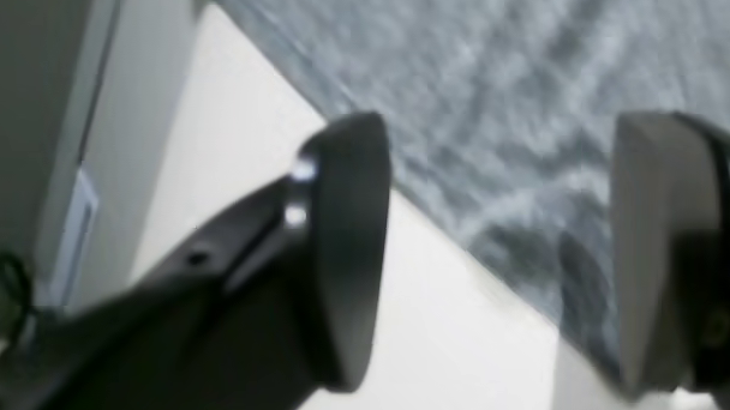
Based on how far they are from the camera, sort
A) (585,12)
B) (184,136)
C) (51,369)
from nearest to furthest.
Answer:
(51,369) → (585,12) → (184,136)

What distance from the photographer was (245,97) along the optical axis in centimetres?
41.5

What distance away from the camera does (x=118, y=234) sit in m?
0.582

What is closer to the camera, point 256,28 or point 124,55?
point 256,28

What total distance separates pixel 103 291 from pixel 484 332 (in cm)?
43.9

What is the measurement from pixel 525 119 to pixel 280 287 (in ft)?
0.524

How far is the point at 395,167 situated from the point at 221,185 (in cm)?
17.5

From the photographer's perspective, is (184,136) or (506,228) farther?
(184,136)

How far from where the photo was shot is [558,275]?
21.2 cm

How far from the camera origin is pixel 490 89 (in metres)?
0.245

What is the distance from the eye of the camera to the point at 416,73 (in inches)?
11.18

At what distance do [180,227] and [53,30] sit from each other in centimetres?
29.7

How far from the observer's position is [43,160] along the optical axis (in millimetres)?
714

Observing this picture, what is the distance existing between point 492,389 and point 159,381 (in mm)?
182

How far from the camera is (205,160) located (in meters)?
0.456

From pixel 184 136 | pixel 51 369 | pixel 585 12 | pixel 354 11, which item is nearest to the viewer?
pixel 51 369

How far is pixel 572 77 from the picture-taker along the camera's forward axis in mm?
214

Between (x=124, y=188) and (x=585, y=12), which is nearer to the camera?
(x=585, y=12)

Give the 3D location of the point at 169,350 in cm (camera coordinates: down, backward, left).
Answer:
(1.5, -7.5, 2.0)

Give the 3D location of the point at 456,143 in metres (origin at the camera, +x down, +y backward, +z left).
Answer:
(-0.025, -0.259, -0.037)

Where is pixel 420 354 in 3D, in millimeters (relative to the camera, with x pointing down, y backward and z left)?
(61, -270, -24)

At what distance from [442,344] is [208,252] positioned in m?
0.184

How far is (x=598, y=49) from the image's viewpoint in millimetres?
205
